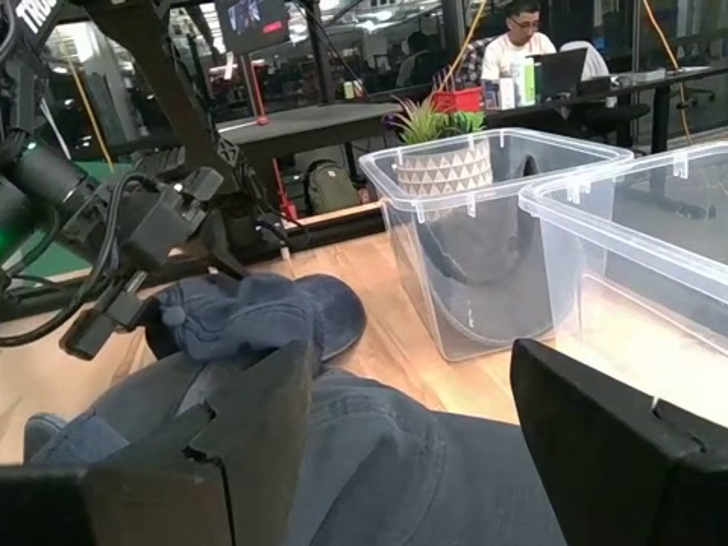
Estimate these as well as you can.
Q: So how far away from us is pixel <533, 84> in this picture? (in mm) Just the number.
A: 2684
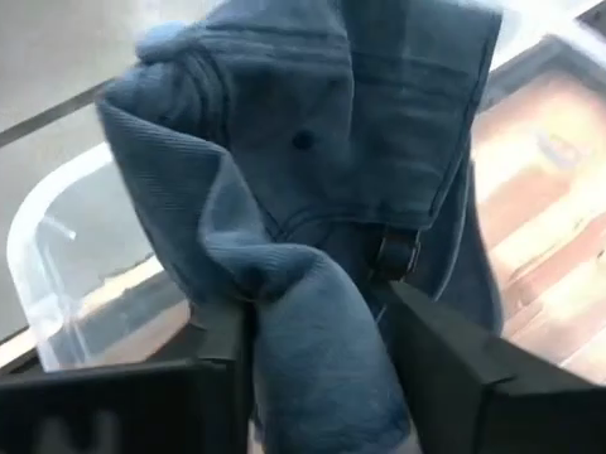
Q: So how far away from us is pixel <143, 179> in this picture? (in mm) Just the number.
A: 113
